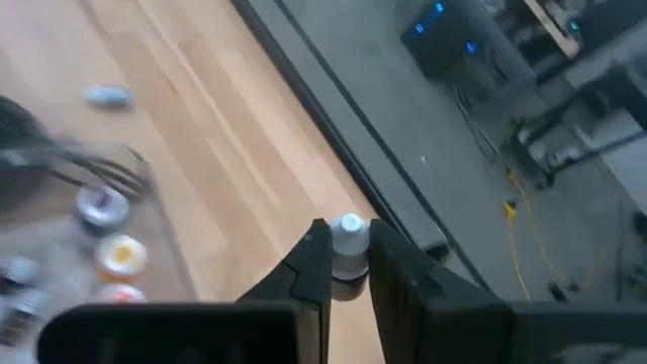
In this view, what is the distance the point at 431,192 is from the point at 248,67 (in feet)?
5.849

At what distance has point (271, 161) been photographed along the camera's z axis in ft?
1.579

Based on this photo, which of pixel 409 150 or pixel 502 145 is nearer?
pixel 409 150

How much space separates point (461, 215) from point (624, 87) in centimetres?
152.4

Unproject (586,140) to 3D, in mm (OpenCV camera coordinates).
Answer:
(2542, -397, 3106)

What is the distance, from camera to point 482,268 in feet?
6.748

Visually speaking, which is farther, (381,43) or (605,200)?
(605,200)

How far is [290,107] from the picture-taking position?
54.9 centimetres

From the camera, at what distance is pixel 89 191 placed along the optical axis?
25.5 centimetres

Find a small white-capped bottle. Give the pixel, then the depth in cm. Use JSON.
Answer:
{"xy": [348, 235], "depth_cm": 10.2}

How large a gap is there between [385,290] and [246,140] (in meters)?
0.421

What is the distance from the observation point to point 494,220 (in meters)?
2.364

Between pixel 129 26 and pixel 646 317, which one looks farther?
pixel 129 26

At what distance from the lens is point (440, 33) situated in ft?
8.705

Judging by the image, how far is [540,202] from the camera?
2.877m

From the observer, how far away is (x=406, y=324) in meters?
0.068

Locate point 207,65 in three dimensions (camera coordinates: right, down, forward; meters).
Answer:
(-0.170, -0.175, 0.493)

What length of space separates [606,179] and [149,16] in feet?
17.204
